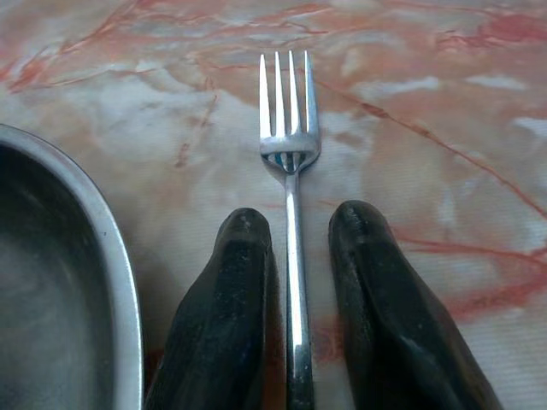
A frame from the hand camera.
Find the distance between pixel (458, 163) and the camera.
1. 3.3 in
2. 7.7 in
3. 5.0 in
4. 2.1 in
3

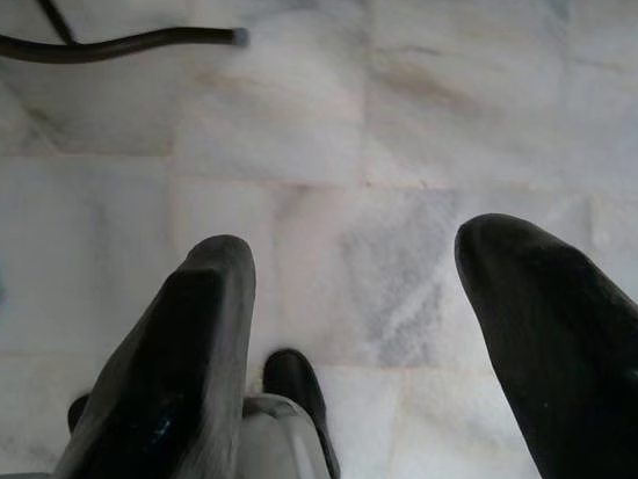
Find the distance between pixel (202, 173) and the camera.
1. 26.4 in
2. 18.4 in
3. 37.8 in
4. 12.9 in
1

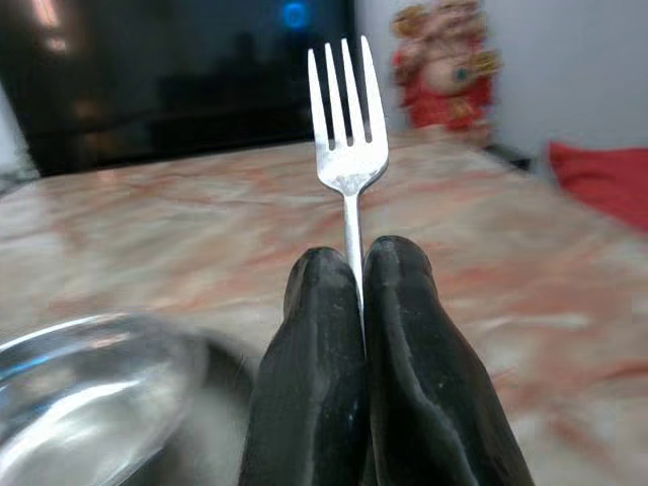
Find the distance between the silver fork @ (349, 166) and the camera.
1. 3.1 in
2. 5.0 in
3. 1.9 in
2

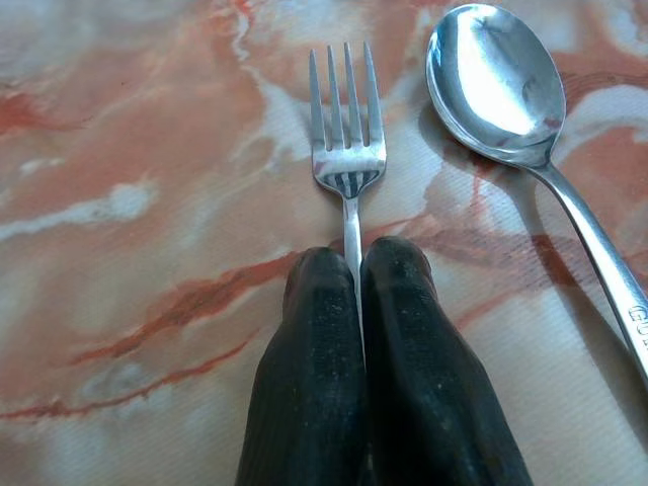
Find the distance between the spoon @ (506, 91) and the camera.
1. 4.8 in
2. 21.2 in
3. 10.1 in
1

